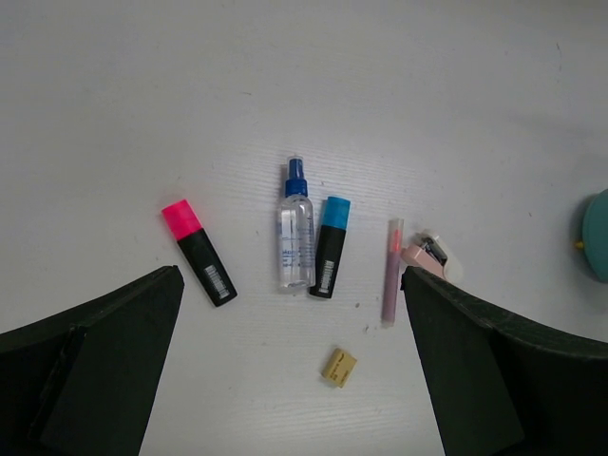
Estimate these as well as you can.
**Question:** Is the blue-capped marker more than 1 cm wide, edge to edge? Answer yes or no.
**Answer:** Yes

**Question:** Looking at this picture, how long is the blue-capped marker?
**Answer:** The longest side of the blue-capped marker is approximately 10.5 cm.

